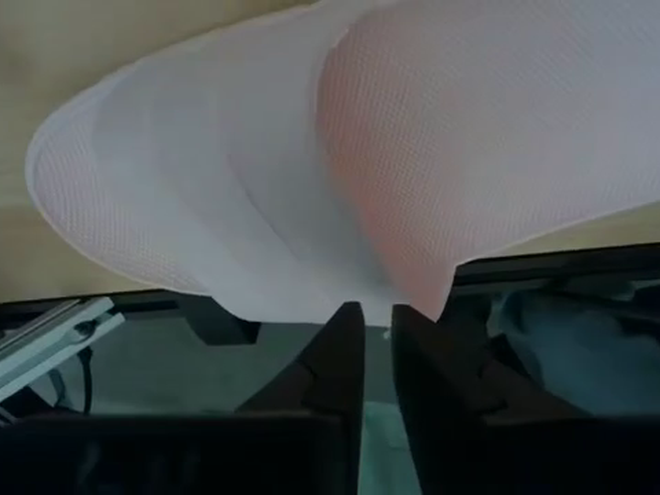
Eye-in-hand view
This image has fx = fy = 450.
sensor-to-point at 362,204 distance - 15.7 cm
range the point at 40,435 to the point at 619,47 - 15.7 cm
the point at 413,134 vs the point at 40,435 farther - The point at 413,134
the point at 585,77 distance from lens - 13.1 cm
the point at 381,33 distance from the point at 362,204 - 5.5 cm
